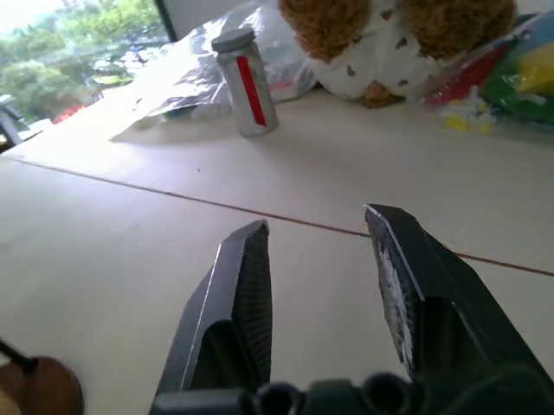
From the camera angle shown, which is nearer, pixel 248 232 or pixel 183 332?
pixel 183 332

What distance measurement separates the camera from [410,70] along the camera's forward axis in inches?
13.17

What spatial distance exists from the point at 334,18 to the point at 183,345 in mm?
321

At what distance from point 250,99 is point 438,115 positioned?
7.74 inches

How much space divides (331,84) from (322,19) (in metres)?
0.082

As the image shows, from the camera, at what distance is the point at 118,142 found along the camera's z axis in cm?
45.7

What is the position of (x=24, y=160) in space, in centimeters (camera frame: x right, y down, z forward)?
(-38.3, -7.2, 52.0)

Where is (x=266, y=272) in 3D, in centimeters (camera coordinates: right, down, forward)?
(-0.2, 1.7, 9.1)

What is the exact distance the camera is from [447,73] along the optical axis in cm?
32.7

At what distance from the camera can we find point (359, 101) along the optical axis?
383mm

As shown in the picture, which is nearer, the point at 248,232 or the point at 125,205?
the point at 248,232

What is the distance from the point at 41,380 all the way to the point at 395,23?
1.229 feet

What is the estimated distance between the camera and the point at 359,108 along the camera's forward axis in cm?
37.1

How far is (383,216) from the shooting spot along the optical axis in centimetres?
8.4

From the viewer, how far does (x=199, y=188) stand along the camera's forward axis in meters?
0.311

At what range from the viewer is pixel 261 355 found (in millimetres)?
72

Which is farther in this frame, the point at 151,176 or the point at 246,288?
the point at 151,176

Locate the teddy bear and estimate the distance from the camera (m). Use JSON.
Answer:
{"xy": [381, 52], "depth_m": 0.329}
